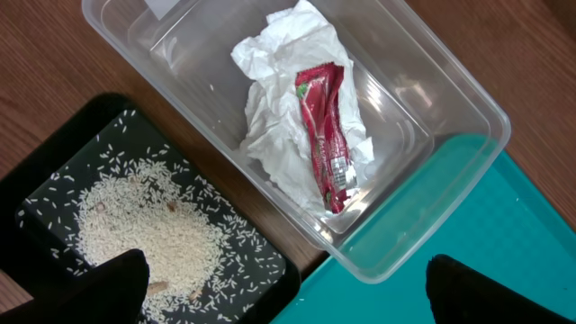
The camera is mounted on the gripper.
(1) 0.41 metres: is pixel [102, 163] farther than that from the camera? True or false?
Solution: false
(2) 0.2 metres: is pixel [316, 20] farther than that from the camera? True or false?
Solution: true
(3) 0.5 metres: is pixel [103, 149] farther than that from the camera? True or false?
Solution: false
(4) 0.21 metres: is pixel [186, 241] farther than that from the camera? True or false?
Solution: true
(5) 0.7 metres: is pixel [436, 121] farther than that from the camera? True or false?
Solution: false
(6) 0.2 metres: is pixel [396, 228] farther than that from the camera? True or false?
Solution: true
